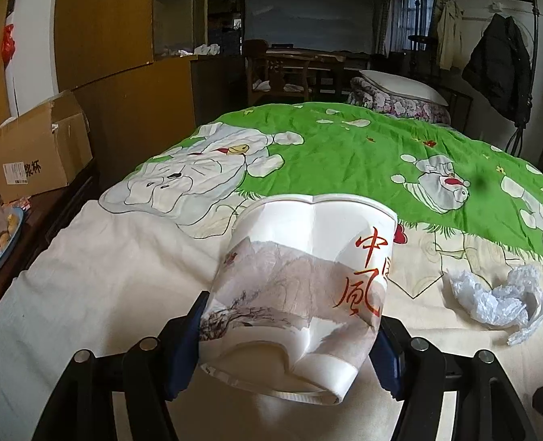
Operator: Estimate how far the surface at (298, 21) lies from the surface at (335, 286) in the physical scene. [inches] Number only.
Robot: 152.7
Operator: Could you estimate how far the surface at (335, 286) is from the camera? [inches] Number only.
Robot: 3.6
Operator: Does the surface at (356, 30) lie beyond 200 inches of the camera? Write 1 for yes and 0 for no.
Robot: 0
